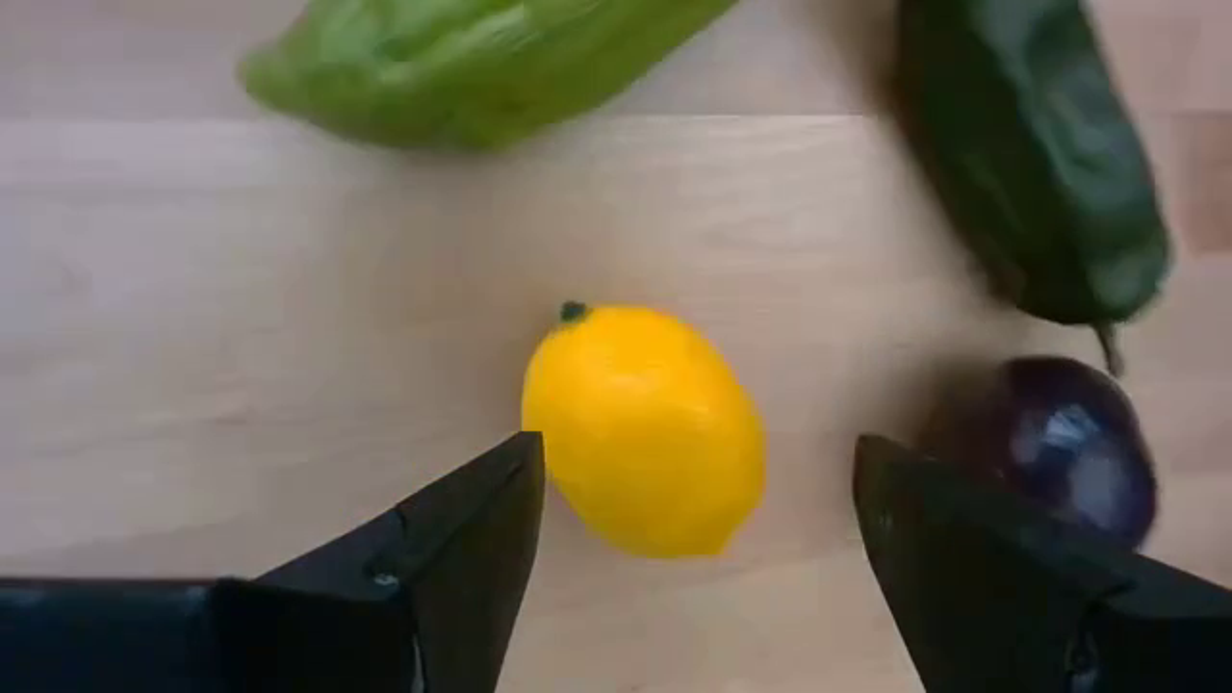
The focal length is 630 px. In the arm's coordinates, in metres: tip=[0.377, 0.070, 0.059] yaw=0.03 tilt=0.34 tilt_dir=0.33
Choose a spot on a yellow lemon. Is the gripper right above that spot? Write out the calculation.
Yellow lemon: at (645, 428)
Going straight down, the gripper lands at: (635, 419)
Error right in the image ≈ 0.002 m
Error up in the image ≈ -0.002 m
Image right, in the arm's axes = (cos(yaw), sin(yaw)) = (cos(0.03), sin(0.03)) = (1.000, 0.030)
Image up, in the arm's axes = (-sin(yaw), cos(yaw)) = (-0.030, 1.000)
Move = error right × image right + error up × image up = 0.002 × (1.000, 0.030) + (-0.002) × (-0.030, 1.000) = (0.002, -0.002) m
New position = tip + move = (0.377, 0.070) + (0.002, -0.002) = (0.379, 0.068) m
Length of the move = √(0.002² + (-0.002)²) = 0.003 m
Lined up (within 0.02 m)? 0.003 < 0.02, so yes
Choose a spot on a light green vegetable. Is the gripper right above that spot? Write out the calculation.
Light green vegetable: at (472, 60)
Going straight down, the gripper lands at: (635, 419)
Error right in the image ≈ -0.030 m
Error up in the image ≈ 0.067 m
Image right, in the arm's axes = (cos(yaw), sin(yaw)) = (cos(0.03), sin(0.03)) = (1.000, 0.030)
Image up, in the arm's axes = (-sin(yaw), cos(yaw)) = (-0.030, 1.000)
Move = error right × image right + error up × image up = -0.030 × (1.000, 0.030) + 0.067 × (-0.030, 1.000) = (-0.032, 0.066) m
New position = tip + move = (0.377, 0.070) + (-0.032, 0.066) = (0.345, 0.136) m
Length of the move = √((-0.032)² + 0.066²) = 0.073 m
Lined up (within 0.02 m)? 0.073 ≥ 0.02, so no
